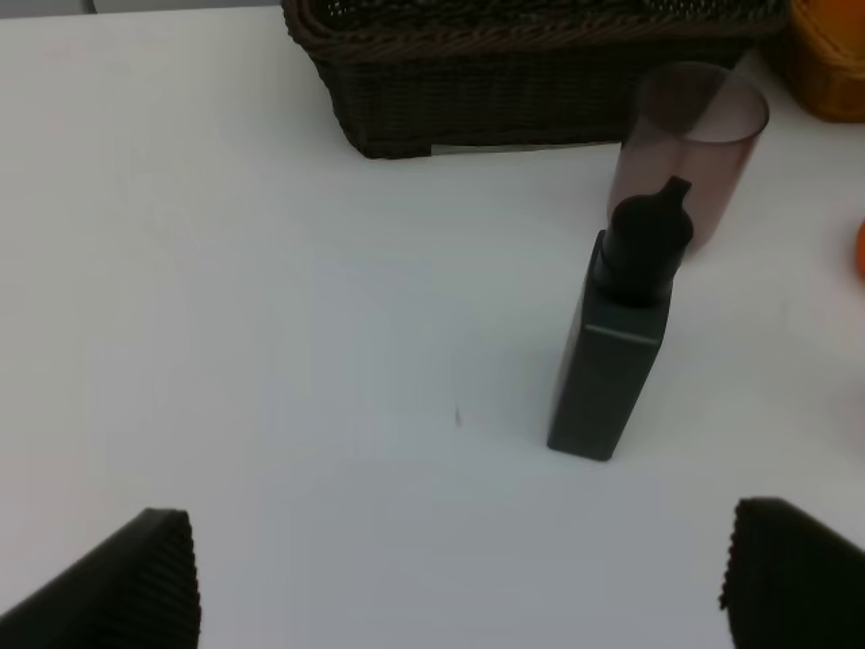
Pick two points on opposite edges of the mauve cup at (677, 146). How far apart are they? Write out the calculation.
Physical size ≈ 6.4 cm
Edge pixels: (631, 127), (741, 173)
Apparent size = √((741 - 631)² + (173 - 127)²) = 119 px
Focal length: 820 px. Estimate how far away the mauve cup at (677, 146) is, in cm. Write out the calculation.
Depth = focal length × physical size / apparent size = 820 × 6.4 / 119 = 44.1 cm
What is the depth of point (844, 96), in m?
0.549
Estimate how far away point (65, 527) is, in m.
0.376
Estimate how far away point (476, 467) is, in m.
0.405
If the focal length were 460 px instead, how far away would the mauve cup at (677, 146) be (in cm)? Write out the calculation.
Depth = focal length × physical size / apparent size = 460 × 6.4 / 119 = 24.7 cm
